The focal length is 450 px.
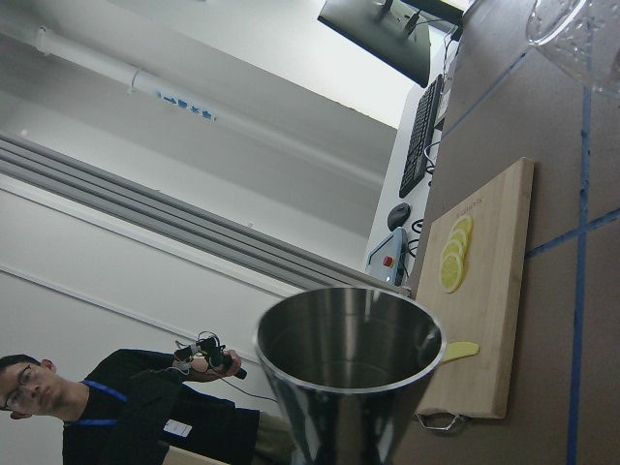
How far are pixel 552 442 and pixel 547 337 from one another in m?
0.099

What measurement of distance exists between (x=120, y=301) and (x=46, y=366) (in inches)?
31.45

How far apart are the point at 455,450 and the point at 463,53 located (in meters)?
0.892

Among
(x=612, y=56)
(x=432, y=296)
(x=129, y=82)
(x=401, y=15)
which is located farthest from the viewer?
(x=129, y=82)

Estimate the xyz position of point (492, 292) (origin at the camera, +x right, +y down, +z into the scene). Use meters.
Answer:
(0.218, 0.068, 0.540)

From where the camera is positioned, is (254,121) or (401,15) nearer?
(401,15)

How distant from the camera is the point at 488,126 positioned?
0.771 metres

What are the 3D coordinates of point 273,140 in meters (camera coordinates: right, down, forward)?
(-0.223, -0.573, 2.741)

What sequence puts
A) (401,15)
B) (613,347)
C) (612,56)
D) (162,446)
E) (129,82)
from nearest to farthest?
(612,56)
(613,347)
(162,446)
(401,15)
(129,82)

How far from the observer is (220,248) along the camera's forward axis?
0.748 meters

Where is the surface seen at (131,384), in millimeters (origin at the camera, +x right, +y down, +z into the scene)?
(-479, 399, 1205)

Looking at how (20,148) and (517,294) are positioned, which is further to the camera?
(20,148)

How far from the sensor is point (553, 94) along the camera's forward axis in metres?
0.609

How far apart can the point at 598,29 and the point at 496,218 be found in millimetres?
380

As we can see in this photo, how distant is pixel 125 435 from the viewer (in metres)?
1.152

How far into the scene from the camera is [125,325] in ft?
8.203

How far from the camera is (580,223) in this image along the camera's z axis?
1.527 feet

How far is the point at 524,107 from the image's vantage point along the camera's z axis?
2.206 ft

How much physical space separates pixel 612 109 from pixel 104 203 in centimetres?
70.6

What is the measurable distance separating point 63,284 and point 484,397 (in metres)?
2.535

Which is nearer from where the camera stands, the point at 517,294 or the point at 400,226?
the point at 517,294

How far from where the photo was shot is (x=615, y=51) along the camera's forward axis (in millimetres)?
241

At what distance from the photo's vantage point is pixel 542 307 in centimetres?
47.3
